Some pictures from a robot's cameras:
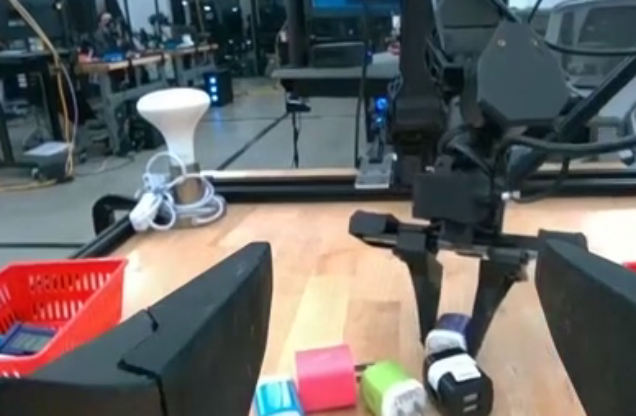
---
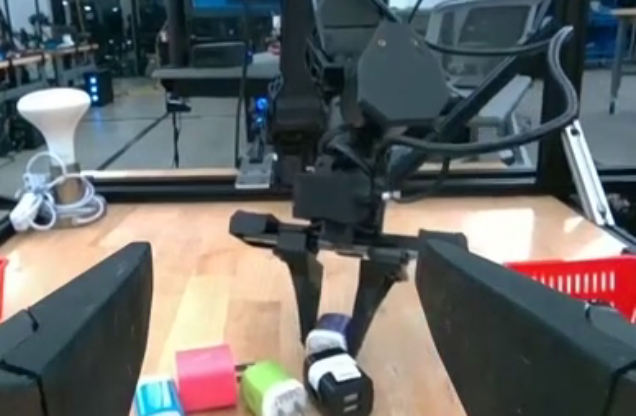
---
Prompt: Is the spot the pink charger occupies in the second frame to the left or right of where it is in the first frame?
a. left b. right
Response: a.

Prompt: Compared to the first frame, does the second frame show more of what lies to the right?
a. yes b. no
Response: a.

